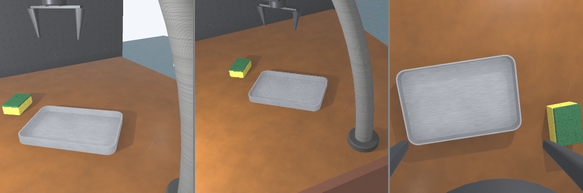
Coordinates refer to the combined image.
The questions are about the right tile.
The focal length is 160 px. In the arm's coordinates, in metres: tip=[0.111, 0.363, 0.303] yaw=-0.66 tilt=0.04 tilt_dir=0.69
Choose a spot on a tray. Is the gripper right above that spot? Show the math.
Tray: at (460, 99)
Going straight down, the gripper lands at: (465, 97)
Offset right in the picture ~ -0.014 m
Offset up in the picture ~ -0.005 m
Picture right, in the arm's axes = (cos(yaw), sin(yaw)) = (cos(-0.66), sin(-0.66)) = (0.790, -0.613)
Picture up, in the arm's axes = (-sin(yaw), cos(yaw)) = (0.613, 0.790)
Move = offset right * picture right + offset up * picture up = -0.014 * (0.790, -0.613) + (-0.005) * (0.613, 0.790) = (-0.014, 0.005) m
Target = tip + move = (0.111, 0.363) + (-0.014, 0.005) = (0.097, 0.368) m
Distance to move = sqrt((-0.014)**2 + 0.005**2) = 0.015 m
Lined up (within 0.02 m)? 0.015 < 0.02, so yes
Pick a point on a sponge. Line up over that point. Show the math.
Sponge: at (565, 123)
Going straight down, the gripper lands at: (465, 97)
Offset right in the picture ~ 0.218 m
Offset up in the picture ~ -0.055 m
Picture right, in the arm's axes = (cos(yaw), sin(yaw)) = (cos(-0.66), sin(-0.66)) = (0.790, -0.613)
Picture up, in the arm's axes = (-sin(yaw), cos(yaw)) = (0.613, 0.790)
Move = offset right * picture right + offset up * picture up = 0.218 * (0.790, -0.613) + (-0.055) * (0.613, 0.790) = (0.139, -0.177) m
Target = tip + move = (0.111, 0.363) + (0.139, -0.177) = (0.250, 0.186) m
Distance to move = sqrt(0.139**2 + (-0.177)**2) = 0.225 m
Lined up already (within 0.02 m)? 0.225 >= 0.02, so no
